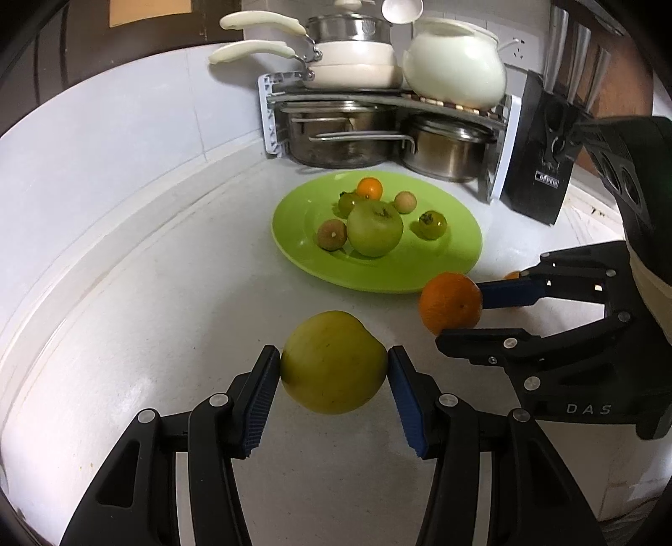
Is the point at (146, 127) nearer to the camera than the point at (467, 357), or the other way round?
the point at (467, 357)
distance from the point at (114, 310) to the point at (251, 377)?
roughly 23.0 cm
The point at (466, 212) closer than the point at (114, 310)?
no
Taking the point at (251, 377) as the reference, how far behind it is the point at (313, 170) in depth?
roughly 30.5 cm
